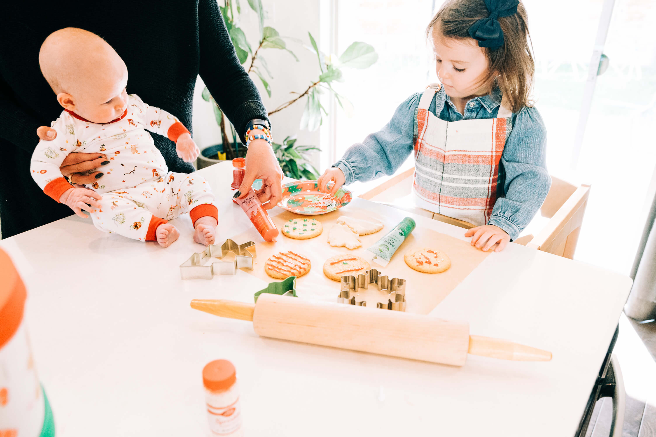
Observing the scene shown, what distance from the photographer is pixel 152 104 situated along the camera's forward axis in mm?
1090

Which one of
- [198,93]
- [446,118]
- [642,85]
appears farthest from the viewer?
[198,93]

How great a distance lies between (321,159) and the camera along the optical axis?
9.78 ft

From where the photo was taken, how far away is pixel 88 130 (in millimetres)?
886

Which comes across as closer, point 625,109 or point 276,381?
point 276,381

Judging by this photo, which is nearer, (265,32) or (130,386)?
(130,386)

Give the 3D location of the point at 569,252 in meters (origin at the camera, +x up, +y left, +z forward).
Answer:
(-0.11, -0.80, 1.35)

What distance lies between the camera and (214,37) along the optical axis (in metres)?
1.16

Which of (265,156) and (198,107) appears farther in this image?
(198,107)

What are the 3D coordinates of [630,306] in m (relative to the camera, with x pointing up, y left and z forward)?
(-0.41, -1.42, 1.91)

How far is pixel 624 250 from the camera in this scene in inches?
84.7

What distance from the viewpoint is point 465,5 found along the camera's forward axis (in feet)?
3.54

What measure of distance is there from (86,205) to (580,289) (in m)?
0.97

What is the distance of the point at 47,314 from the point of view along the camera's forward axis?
2.19ft

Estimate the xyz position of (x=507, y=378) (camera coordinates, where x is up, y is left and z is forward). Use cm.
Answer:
(-22, -25, 56)

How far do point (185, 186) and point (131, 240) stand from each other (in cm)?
18

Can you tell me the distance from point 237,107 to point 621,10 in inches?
72.4

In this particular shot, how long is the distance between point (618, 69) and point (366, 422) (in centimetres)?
219

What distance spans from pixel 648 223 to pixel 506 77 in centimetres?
119

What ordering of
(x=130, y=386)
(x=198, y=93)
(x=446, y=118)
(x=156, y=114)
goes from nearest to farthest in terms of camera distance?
(x=130, y=386)
(x=156, y=114)
(x=446, y=118)
(x=198, y=93)

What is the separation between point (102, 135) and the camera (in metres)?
0.91

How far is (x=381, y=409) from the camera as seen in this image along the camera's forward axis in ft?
1.67

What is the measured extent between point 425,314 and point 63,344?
560 millimetres
